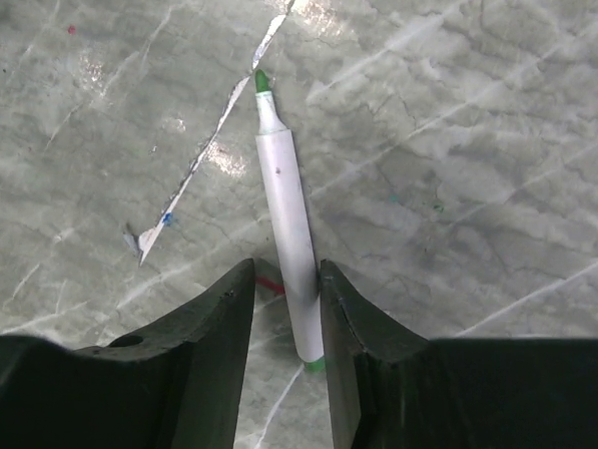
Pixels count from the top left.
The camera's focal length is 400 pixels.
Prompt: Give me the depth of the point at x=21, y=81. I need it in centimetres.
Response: 14.2 centimetres or so.

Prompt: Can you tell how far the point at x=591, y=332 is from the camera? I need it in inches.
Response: Depth: 5.9 inches.

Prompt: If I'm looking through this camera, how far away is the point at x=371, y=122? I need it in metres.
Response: I'd estimate 0.134 metres.

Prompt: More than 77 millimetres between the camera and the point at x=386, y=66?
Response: yes

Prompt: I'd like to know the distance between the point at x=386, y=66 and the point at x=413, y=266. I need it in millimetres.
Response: Just about 72 millimetres.

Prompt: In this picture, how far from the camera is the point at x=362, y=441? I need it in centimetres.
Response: Somewhere near 6.5 centimetres.

